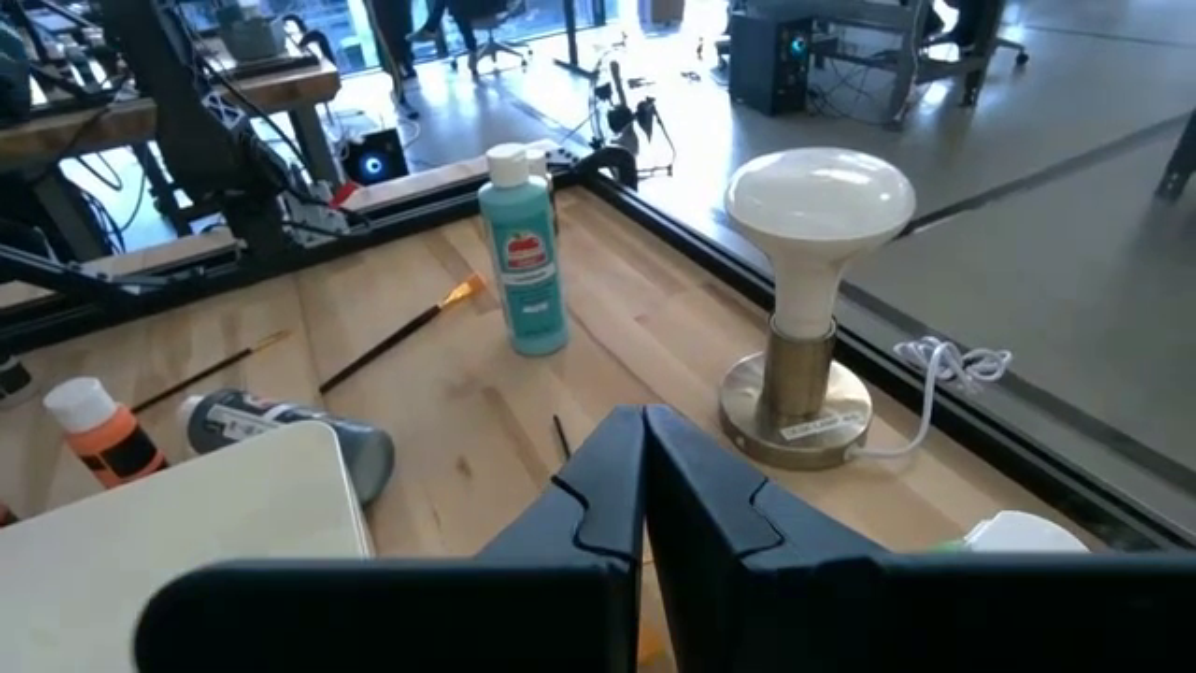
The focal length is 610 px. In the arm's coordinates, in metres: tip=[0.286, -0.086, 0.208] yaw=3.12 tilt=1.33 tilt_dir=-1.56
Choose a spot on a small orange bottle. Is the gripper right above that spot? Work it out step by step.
Small orange bottle: at (96, 429)
Spot straight below the gripper: below the image
Error right in the image ≈ -0.321 m
Error up in the image ≈ 0.178 m
Image right, in the arm's axes = (cos(yaw), sin(yaw)) = (cos(3.12), sin(3.12)) = (-1.000, 0.022)
Image up, in the arm's axes = (-sin(yaw), cos(yaw)) = (-0.022, -1.000)
Move = error right × image right + error up × image up = -0.321 × (-1.000, 0.022) + 0.178 × (-0.022, -1.000) = (0.317, -0.185) m
Goal = tip + move = (0.286, -0.086) + (0.317, -0.185) = (0.603, -0.271) m
Length of the move = √(0.317² + (-0.185)²) = 0.367 m
Lined up (within 0.02 m)? 0.367 ≥ 0.02, so no
